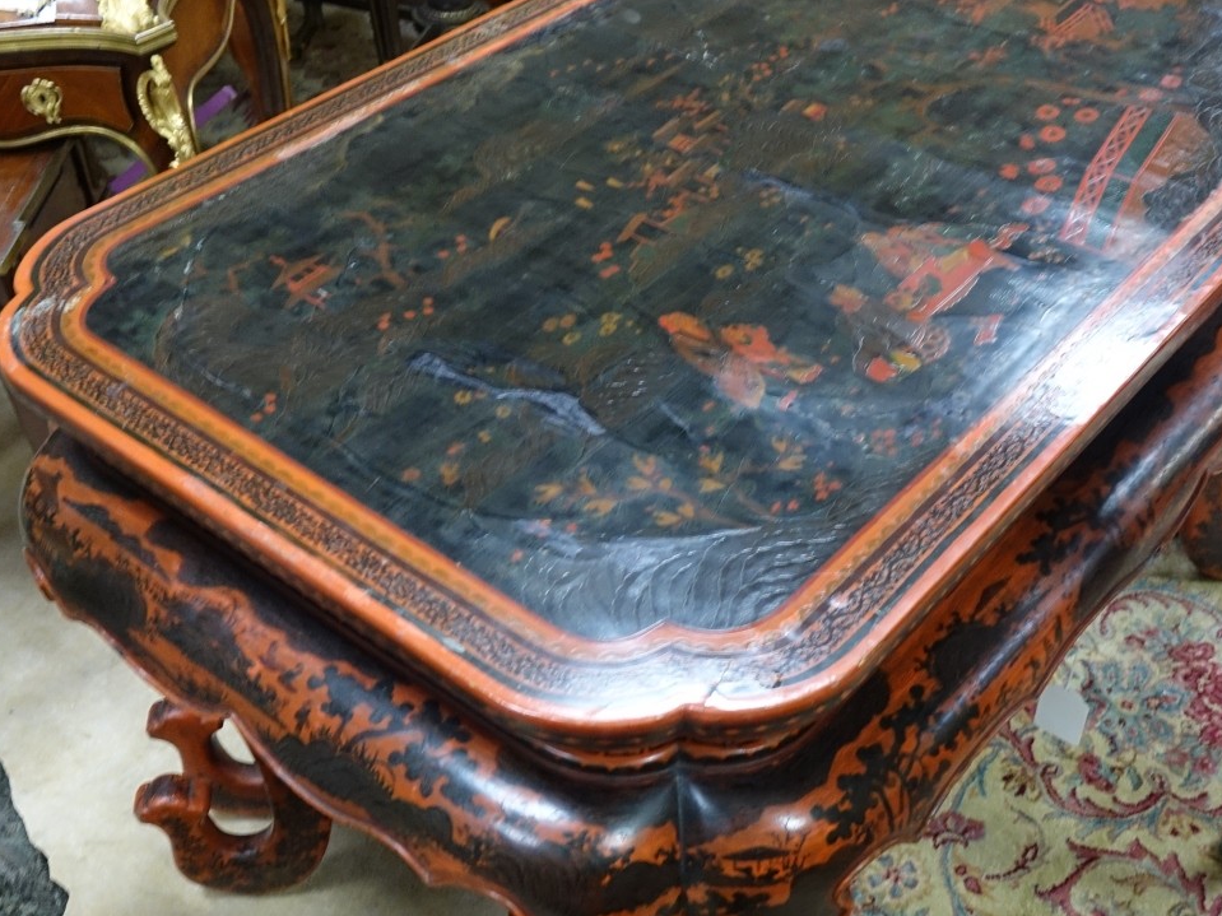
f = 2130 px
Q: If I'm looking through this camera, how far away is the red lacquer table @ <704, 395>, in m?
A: The depth is 1.38 meters.
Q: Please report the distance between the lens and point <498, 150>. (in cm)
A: About 153 centimeters.
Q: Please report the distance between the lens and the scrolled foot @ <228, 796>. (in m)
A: Roughly 1.66 meters.
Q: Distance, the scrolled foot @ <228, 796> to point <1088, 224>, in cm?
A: I'd say 79 centimeters.
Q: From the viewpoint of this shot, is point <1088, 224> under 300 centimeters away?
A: yep
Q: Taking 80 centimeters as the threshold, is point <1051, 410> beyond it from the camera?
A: yep
